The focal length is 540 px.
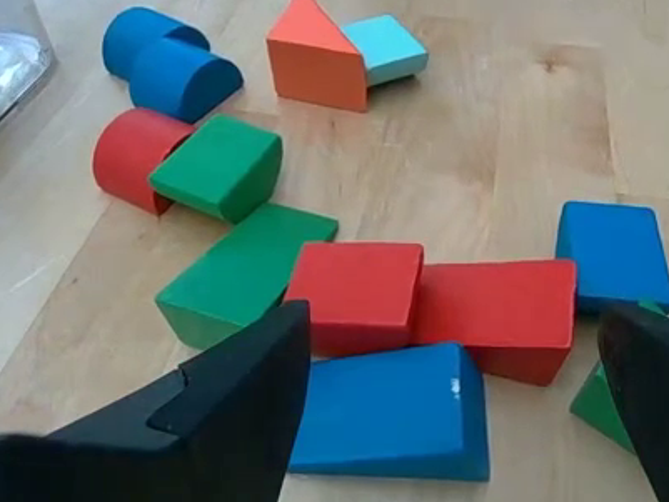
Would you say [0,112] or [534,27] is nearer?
[0,112]

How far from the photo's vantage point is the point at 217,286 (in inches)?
6.31

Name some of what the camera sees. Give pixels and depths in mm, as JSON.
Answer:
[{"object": "blue wedge", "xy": [384, 411], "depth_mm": 136}]

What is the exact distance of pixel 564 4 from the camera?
0.28 m

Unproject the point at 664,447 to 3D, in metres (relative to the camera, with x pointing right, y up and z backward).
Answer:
(0.051, -0.031, -0.078)

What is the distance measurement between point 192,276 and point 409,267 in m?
0.06

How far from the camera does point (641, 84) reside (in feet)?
0.77

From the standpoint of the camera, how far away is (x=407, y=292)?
0.483ft

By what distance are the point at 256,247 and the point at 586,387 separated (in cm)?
10.7

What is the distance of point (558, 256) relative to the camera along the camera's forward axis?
175 millimetres

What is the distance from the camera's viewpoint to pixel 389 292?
0.488 ft

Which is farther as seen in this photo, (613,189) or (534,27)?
(534,27)

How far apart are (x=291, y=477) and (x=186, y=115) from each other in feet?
0.49

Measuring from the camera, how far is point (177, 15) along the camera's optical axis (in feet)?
0.94

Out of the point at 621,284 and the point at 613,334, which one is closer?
the point at 613,334

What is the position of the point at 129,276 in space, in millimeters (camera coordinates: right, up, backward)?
(-68, -8, -191)

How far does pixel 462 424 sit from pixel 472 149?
0.12 meters

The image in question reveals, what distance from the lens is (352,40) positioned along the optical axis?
23.5 cm
